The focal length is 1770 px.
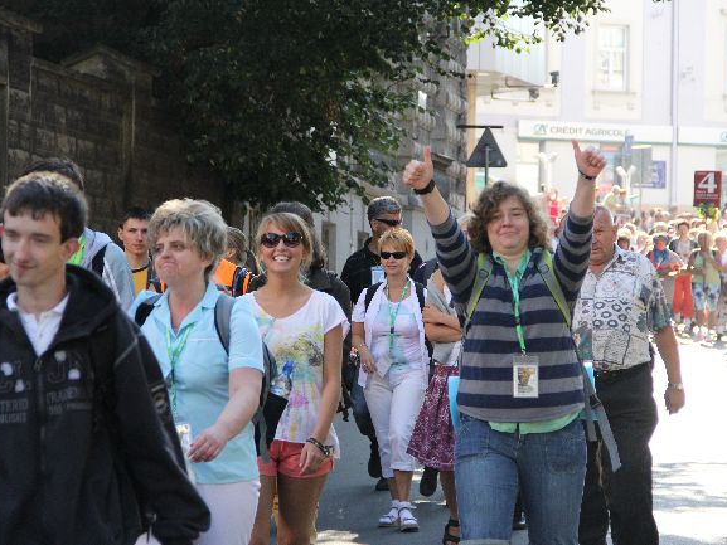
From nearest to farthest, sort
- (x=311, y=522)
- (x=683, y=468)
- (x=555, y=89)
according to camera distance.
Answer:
(x=311, y=522) → (x=683, y=468) → (x=555, y=89)

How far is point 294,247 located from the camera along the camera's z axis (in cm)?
763

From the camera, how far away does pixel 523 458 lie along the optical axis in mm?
6139

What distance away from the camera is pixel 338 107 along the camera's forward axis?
18483 mm

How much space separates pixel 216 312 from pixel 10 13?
9803 mm

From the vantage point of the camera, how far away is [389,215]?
11946 millimetres

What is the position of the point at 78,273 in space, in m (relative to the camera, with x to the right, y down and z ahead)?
(-0.70, 0.00, 4.37)

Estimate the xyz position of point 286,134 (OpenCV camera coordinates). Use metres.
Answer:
(-0.80, -1.45, 18.50)

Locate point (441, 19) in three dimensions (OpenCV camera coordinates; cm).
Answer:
(79, -255, 1782)

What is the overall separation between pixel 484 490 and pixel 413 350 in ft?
14.4

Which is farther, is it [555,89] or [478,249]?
[555,89]

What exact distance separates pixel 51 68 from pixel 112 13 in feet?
9.84

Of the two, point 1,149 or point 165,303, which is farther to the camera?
point 1,149

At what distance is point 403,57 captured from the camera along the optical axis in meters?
18.1

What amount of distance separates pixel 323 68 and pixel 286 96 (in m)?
0.48

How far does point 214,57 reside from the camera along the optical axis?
17.3 metres

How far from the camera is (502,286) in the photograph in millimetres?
6299

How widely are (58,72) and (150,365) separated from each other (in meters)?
12.1

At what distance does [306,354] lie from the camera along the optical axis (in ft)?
24.5

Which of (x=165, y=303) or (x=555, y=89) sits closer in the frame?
(x=165, y=303)

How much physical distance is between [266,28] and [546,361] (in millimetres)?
11204

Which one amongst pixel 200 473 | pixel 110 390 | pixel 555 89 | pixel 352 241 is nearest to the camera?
pixel 110 390

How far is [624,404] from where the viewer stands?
25.9ft
